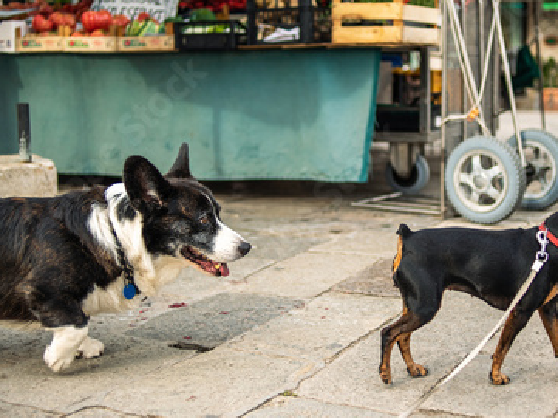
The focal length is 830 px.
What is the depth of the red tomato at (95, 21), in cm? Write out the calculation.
Edges: (80, 21), (113, 21)
Actual span ≈ 30.2 cm
Span in the image = 113 − 80 = 33 px
Depth = focal length × actual span ÷ span in the image = 830 × 30.2 ÷ 33 = 759.6 cm
